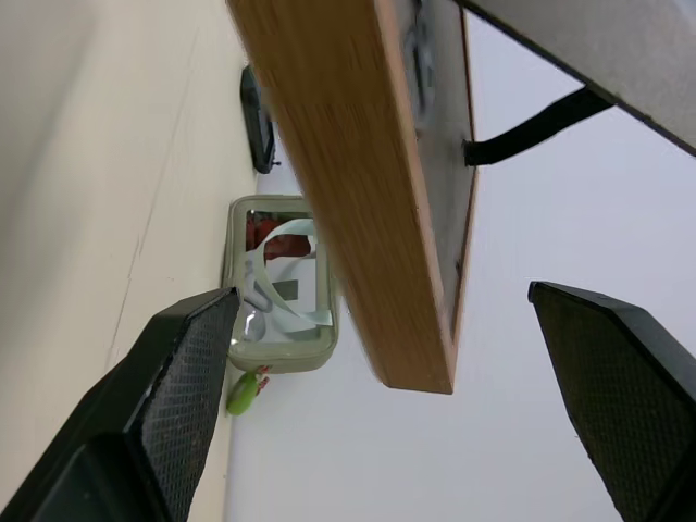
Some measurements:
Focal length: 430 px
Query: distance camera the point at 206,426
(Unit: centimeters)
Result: 8.1 centimeters
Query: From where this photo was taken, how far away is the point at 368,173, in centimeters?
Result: 7.9 centimeters
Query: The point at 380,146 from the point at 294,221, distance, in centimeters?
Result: 50.4 centimeters
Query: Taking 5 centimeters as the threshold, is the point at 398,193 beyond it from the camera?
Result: yes
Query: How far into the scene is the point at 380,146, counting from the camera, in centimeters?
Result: 7.5 centimeters
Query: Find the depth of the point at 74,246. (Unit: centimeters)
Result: 22.5 centimeters
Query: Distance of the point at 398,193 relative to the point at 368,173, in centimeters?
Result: 0.7 centimeters
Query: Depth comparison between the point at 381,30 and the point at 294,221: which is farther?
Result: the point at 294,221
